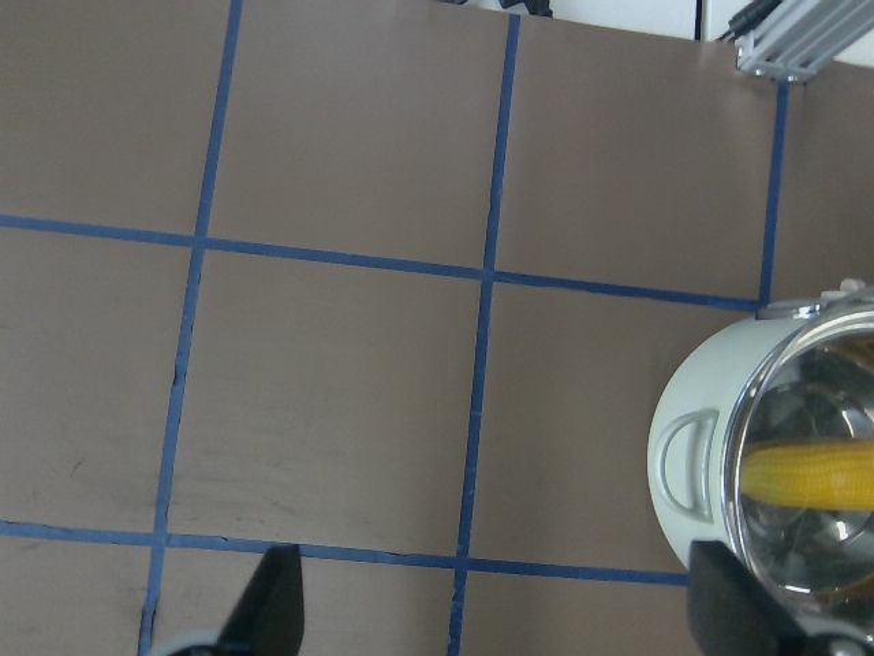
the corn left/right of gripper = right
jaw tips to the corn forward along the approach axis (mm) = 279
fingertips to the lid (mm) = 402
